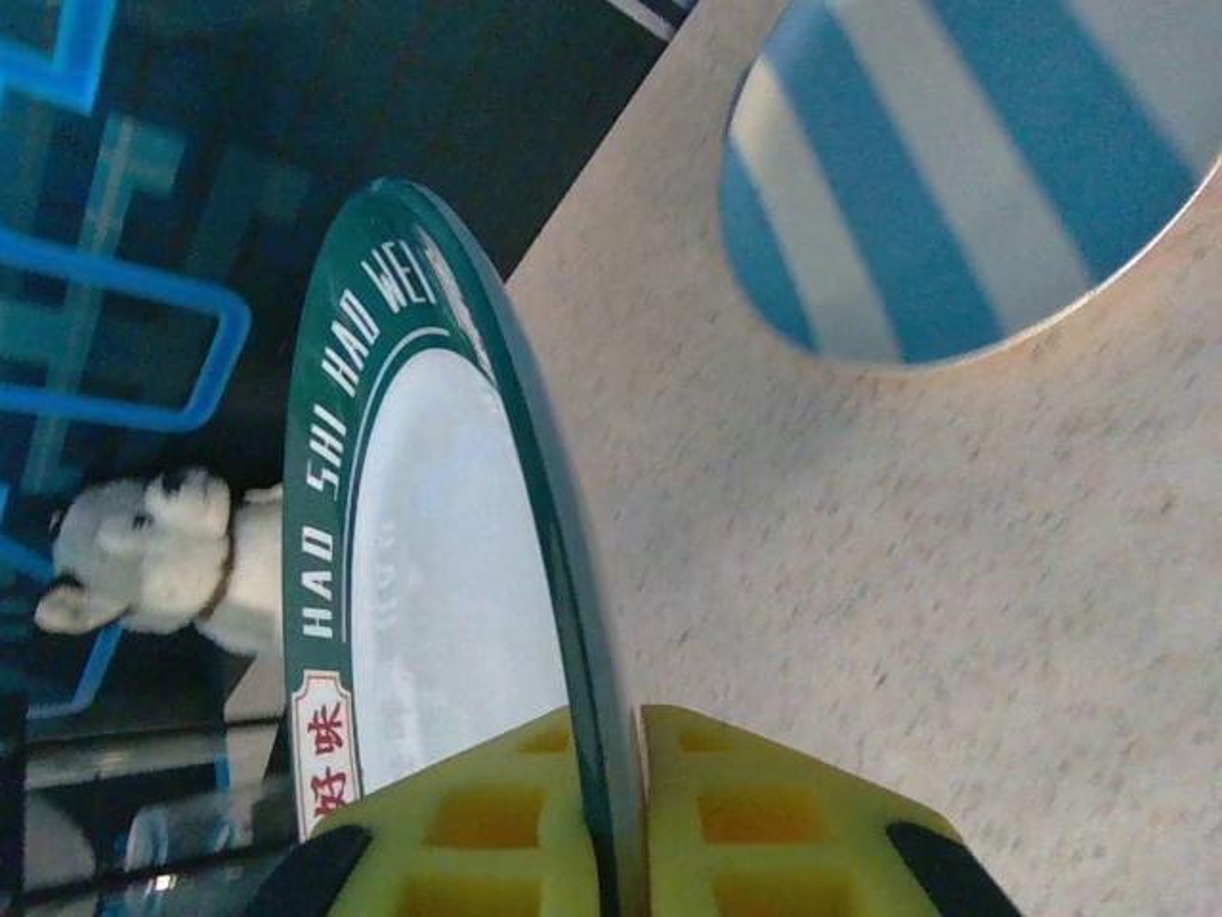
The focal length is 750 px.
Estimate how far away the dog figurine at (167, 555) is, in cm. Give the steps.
True span ≈ 11.3 cm
Edges: (158, 633), (177, 471)
Span in the image = √((177 − 158)² + (633 − 471)²) = 163 px
Depth = focal length × true span ÷ span in the image = 750 × 11.3 ÷ 163 = 52.0 cm
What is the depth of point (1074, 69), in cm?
25.3
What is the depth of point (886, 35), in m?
0.309
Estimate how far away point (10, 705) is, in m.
0.408
